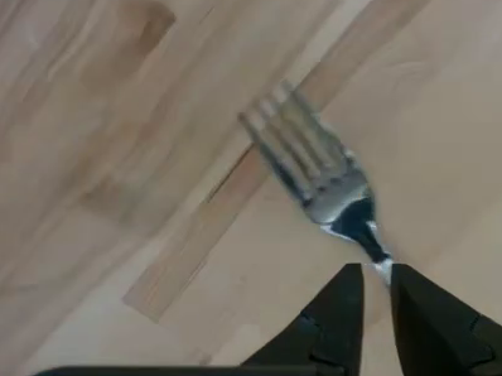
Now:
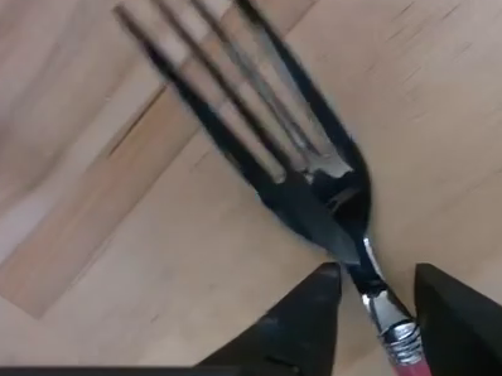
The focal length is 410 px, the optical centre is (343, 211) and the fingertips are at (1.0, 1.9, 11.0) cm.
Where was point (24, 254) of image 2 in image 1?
[149, 276]
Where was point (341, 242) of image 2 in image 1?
[355, 229]
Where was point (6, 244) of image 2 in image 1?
[137, 271]
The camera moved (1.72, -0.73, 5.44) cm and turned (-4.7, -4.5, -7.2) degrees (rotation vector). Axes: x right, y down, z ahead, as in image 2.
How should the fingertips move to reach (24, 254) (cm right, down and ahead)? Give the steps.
Match in image 1: (149, 276)
Lens distortion: small
With the camera's turn undone = (149, 276) rotated by (4.7, 4.5, 7.2) degrees = (184, 219)
Parallax in x = 184 − 24 = 160 px
Pixels from centre = 184 − 343 = -159 px
Depth = (focal length × move right − pixels from centre × move ahead) ÷ parallax = (410 × 1.72 − (-159) × 5.44) ÷ 160 = (705.2 − (-864.96)) ÷ 160 = 1570.16 ÷ 160 = 9.8 cm
Right of the camera = (x − centre x) × depth ÷ focal length = (24 − 343) × 9.8 ÷ 410 = -7.6 cm
Down from the camera = (y − centre y) × depth ÷ focal length = (254 − 211) × 9.8 ÷ 410 = 1.0 cm
From the fingertips = (right, down, depth) − fingertips = (-7.6, 1.0, 9.8) − (1.0, 1.9, 11.0) = (-8.6, -0.9, -1.2) cm
Between the fingers? no
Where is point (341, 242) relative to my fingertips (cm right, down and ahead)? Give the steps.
Match in image 1: (355, 229)
Lens distortion: small
With the camera's turn undone = (355, 229) rotated by (4.7, 4.5, 7.2) degrees = (387, 199)
Parallax in x = 387 − 341 = 46 px
Pixels from centre = 387 − 343 = 44 px
Depth = (focal length × move right − pixels from centre × move ahead) ÷ parallax = (410 × 1.72 − 44 × 5.44) ÷ 46 = (705.2 − 239.36) ÷ 46 = 465.84 ÷ 46 = 10.1 cm
Right of the camera = (x − centre x) × depth ÷ focal length = (341 − 343) × 10.1 ÷ 410 = 0.0 cm
Down from the camera = (y − centre y) × depth ÷ focal length = (242 − 211) × 10.1 ÷ 410 = 0.8 cm
From the fingertips = (right, down, depth) − fingertips = (0.0, 0.8, 10.1) − (1.0, 1.9, 11.0) = (-1.0, -1.1, -0.9) cm
Between the fingers? maybe
